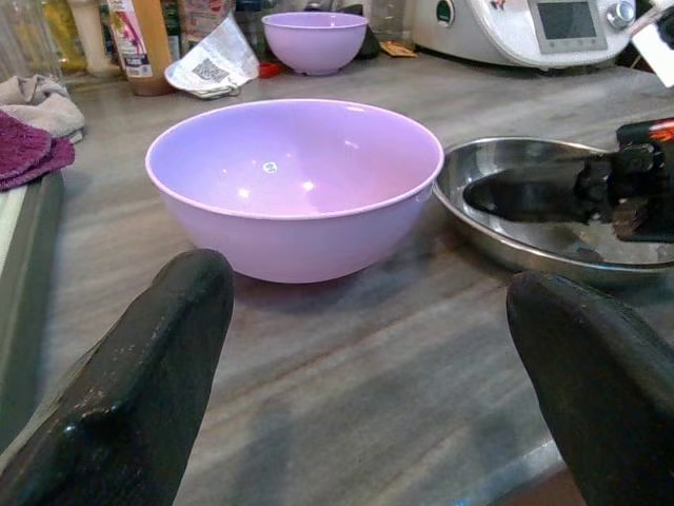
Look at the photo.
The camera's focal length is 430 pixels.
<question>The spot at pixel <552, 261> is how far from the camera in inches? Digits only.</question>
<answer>7.9</answer>
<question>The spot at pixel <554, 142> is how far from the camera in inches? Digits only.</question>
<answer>11.3</answer>
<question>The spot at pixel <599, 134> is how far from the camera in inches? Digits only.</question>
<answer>15.8</answer>
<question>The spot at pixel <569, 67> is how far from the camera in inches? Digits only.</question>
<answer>23.6</answer>
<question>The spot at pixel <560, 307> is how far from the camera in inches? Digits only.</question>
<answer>3.1</answer>
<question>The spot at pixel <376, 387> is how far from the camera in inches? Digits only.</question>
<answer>6.6</answer>
